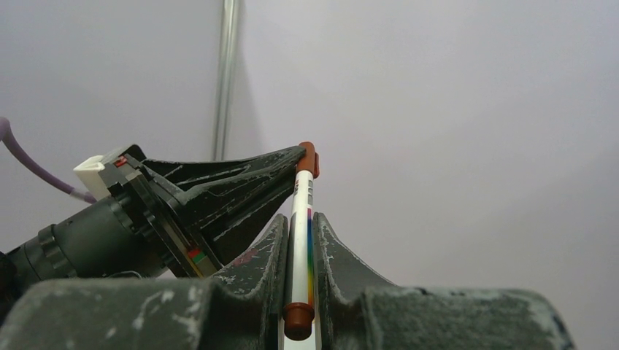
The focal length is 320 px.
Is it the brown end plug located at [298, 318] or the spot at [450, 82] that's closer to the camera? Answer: The brown end plug located at [298, 318]
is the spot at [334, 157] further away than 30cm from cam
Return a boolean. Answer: True
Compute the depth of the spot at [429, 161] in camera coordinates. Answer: About 66.7cm
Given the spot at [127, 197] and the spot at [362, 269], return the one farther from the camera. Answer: The spot at [127, 197]
